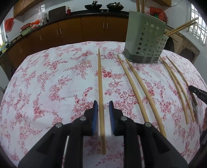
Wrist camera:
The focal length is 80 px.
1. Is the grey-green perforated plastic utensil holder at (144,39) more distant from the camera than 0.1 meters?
yes
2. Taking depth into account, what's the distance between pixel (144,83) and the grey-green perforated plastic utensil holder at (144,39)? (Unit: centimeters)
I'd say 11.2 centimeters.
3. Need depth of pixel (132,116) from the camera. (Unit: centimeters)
11.8 centimeters or so.
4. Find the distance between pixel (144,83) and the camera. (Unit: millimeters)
Pixel (144,83) sits about 165 millimeters away.
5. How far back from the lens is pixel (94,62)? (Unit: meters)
Maybe 0.205 meters.
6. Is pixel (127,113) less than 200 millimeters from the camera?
yes
